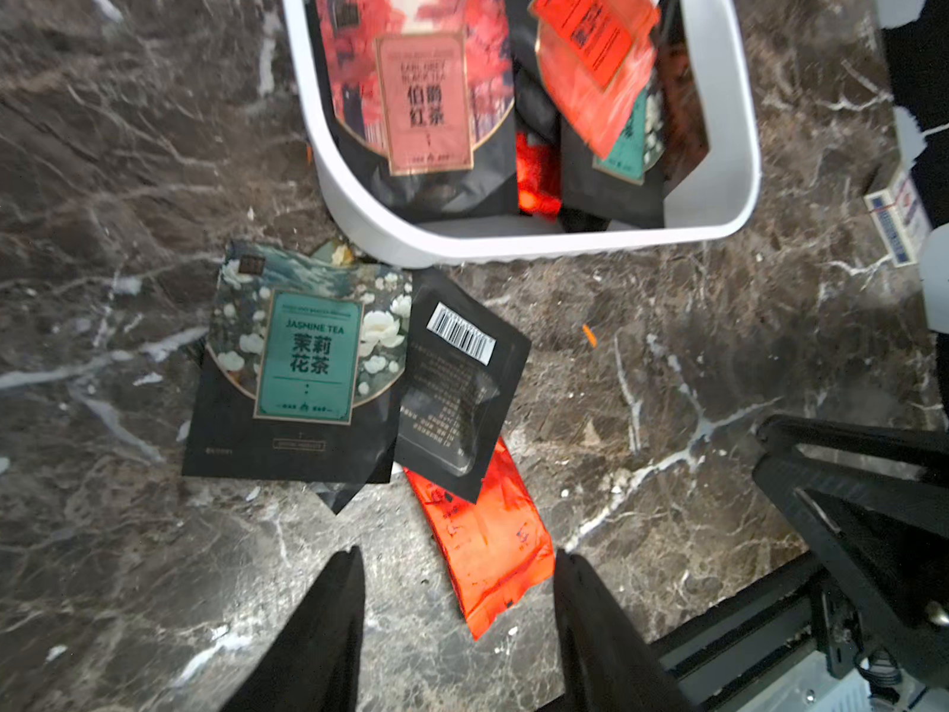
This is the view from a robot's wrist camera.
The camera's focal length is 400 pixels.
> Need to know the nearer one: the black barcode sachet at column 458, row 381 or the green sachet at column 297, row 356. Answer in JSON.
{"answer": "green sachet"}
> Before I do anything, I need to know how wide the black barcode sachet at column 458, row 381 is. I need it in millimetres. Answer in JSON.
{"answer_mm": 56}
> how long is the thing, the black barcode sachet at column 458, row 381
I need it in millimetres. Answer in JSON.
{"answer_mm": 88}
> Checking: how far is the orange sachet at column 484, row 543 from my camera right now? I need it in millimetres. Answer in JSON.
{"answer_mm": 193}
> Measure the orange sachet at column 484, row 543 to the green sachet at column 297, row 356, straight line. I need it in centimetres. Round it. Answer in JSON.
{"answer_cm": 12}
